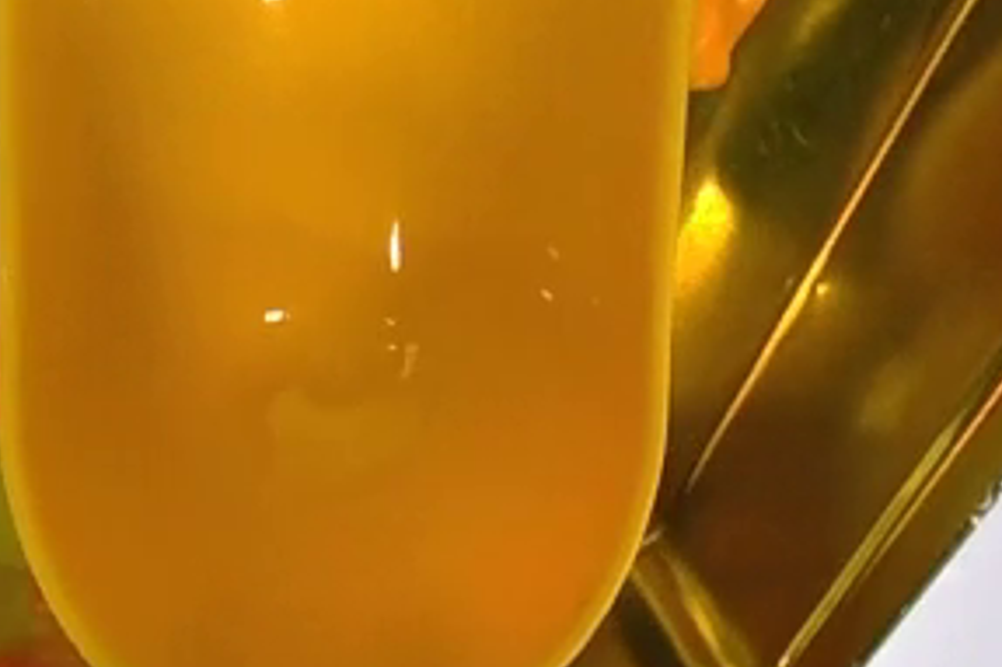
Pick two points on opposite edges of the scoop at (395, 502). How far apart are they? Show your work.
True span ≈ 5.4 cm
Edges: (15, 502), (647, 502)
Span in the image = 647 - 15 = 632 px
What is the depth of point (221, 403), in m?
0.110
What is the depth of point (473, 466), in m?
0.111
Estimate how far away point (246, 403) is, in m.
0.109
